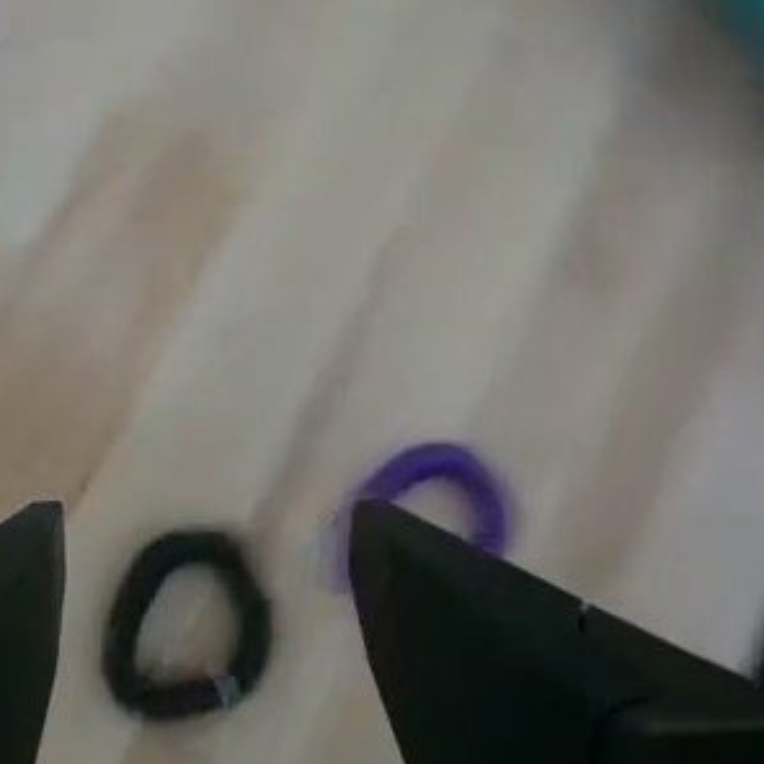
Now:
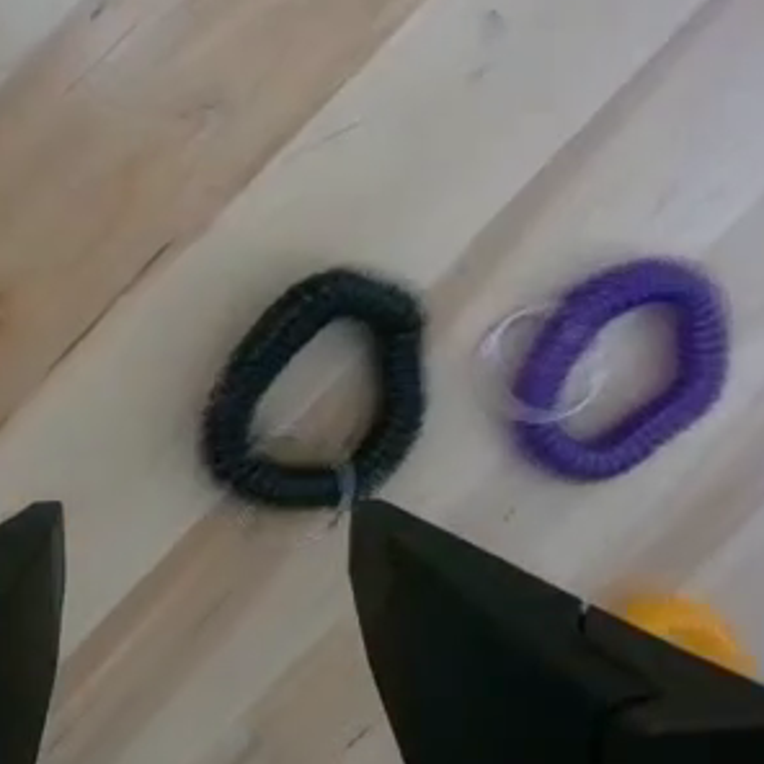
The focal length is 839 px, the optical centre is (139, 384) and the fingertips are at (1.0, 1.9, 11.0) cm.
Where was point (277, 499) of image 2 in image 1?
[178, 712]
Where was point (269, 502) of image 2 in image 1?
[173, 715]
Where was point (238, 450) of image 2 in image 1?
[136, 681]
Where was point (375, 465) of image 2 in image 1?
[249, 669]
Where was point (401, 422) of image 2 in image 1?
[257, 630]
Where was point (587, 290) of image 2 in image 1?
[378, 477]
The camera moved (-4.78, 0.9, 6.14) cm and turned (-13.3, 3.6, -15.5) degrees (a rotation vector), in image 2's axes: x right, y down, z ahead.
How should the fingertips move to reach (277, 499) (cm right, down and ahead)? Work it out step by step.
Match in image 1: (178, 712)
Lens distortion: small
Corrected for the turn = (178, 712) rotated by (13.3, -3.6, 15.5) degrees = (66, 497)
Shift in x = 66 − 277 = -211 px
Pixels from centre = 66 − 139 = -73 px
Depth = (focal length × move right − pixels from centre × move ahead) / shift = (839 × (-4.78) − (-73) × 6.14) / (-211) = (-4010.42 − (-448.22)) / (-211) = -3562.2 / (-211) = 16.9 cm
Right of the camera = (x − centre x) × depth / focal length = (277 − 139) × 16.9 / 839 = 2.8 cm
Down from the camera = (y − centre y) × depth / focal length = (499 − 384) × 16.9 / 839 = 2.3 cm
Offset = (right, down, depth) − fingertips = (2.8, 2.3, 16.9) − (1.0, 1.9, 11.0) = (1.8, 0.4, 5.9) cm
Between the fingers? no
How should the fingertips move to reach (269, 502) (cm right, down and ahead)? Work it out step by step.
Match in image 1: (173, 715)
Lens distortion: small
Corrected for the turn = (173, 715) rotated by (13.3, -3.6, 15.5) degrees = (61, 498)
Shift in x = 61 − 269 = -208 px
Pixels from centre = 61 − 139 = -78 px
Depth = (focal length × move right − pixels from centre × move ahead) / shift = (839 × (-4.78) − (-78) × 6.14) / (-208) = (-4010.42 − (-478.92)) / (-208) = -3531.5 / (-208) = 17.0 cm
Right of the camera = (x − centre x) × depth / focal length = (269 − 139) × 17.0 / 839 = 2.6 cm
Down from the camera = (y − centre y) × depth / focal length = (502 − 384) × 17.0 / 839 = 2.4 cm
Offset = (right, down, depth) − fingertips = (2.6, 2.4, 17.0) − (1.0, 1.9, 11.0) = (1.6, 0.5, 6.0) cm
Between the fingers? no
